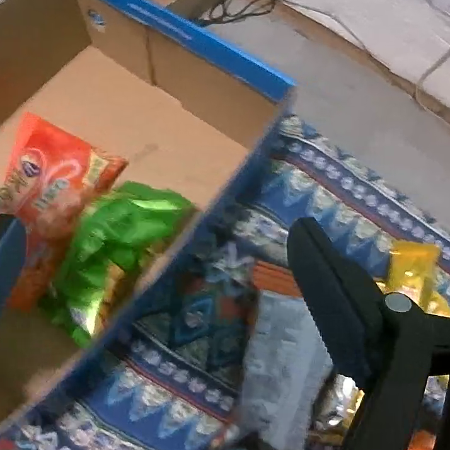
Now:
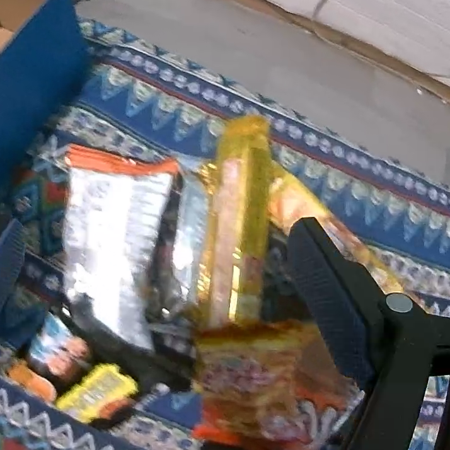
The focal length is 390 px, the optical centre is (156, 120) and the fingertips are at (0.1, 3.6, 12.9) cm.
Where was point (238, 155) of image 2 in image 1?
[412, 284]
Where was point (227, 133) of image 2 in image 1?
[397, 254]
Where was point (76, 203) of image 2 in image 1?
[265, 330]
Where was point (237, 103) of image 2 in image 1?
[407, 220]
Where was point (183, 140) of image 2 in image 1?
[353, 254]
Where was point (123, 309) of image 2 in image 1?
[294, 430]
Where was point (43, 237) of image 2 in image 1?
[211, 352]
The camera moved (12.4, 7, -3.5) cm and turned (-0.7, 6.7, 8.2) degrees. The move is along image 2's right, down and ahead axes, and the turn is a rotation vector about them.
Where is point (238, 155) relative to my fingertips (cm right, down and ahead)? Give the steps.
Match in image 1: (412, 284)
Lens distortion: too large to triangulate
Depth by eye ≈ 29.1 cm
Right of the camera = (x - centre x) × depth / focal length = (238 - 156) × 29.1 / 390 = 6.1 cm
Down from the camera = (y - centre y) × depth / focal length = (155 - 120) × 29.1 / 390 = 2.6 cm
From the fingertips = (right, down, depth) - fingertips = (6.1, 2.6, 29.1) - (0.1, 3.6, 12.9) = (6.0, -1.0, 16.2) cm
Would closing now pinch that exact spot? no
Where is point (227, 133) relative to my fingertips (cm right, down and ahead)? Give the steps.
Match in image 1: (397, 254)
Lens distortion: too large to triangulate
Depth by eye ≈ 31.8 cm
Right of the camera = (x - centre x) × depth / focal length = (227 - 156) × 31.8 / 390 = 5.8 cm
Down from the camera = (y - centre y) × depth / focal length = (133 - 120) × 31.8 / 390 = 1.1 cm
From the fingertips = (right, down, depth) - fingertips = (5.8, 1.1, 31.8) - (0.1, 3.6, 12.9) = (5.7, -2.5, 18.9) cm
Would closing now pinch that exact spot? no
